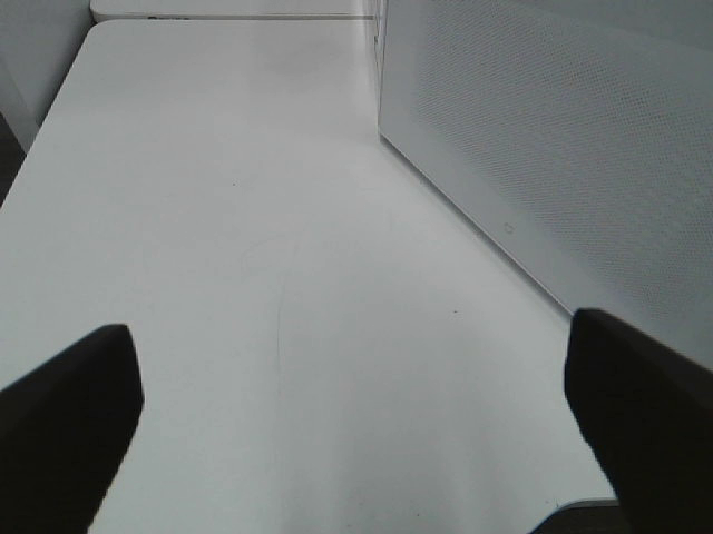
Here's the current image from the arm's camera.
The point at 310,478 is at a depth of 32.8 centimetres.
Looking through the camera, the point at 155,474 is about 32.8 centimetres away.
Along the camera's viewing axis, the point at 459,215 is 47.5 centimetres out.
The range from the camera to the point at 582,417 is 11.8 centimetres.
